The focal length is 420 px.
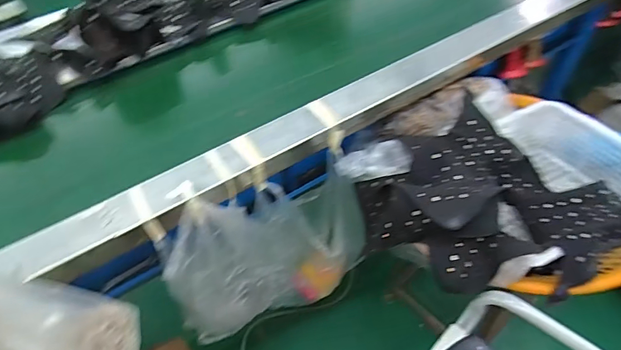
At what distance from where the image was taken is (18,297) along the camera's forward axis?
45.0 centimetres

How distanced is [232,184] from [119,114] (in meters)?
0.484

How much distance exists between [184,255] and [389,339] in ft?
2.457

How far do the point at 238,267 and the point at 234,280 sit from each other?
0.027 meters

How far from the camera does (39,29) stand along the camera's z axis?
3.647 feet

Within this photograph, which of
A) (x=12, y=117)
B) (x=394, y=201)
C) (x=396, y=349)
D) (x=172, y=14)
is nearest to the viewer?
(x=394, y=201)

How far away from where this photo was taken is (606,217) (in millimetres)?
749

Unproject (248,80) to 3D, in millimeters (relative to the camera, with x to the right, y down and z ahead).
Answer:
(-184, -279, 1223)

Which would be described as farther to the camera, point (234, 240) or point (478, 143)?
point (478, 143)

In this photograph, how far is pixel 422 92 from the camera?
0.930 metres

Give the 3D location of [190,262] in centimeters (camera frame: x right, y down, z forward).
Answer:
(-21.7, 15.7, 75.6)

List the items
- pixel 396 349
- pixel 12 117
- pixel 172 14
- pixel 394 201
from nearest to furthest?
pixel 394 201
pixel 12 117
pixel 172 14
pixel 396 349

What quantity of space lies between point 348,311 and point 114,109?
85.5 centimetres

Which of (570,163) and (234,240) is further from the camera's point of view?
(570,163)

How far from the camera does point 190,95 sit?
1.166 metres

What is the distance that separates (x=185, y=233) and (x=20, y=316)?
0.313 m

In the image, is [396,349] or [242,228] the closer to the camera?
[242,228]

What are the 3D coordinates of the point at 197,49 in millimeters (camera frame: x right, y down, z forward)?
(-300, -331, 1089)

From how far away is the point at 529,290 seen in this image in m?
0.753

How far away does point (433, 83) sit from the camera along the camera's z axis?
3.093ft

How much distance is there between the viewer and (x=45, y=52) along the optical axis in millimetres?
982

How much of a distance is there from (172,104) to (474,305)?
2.838 feet

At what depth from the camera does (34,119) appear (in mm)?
913
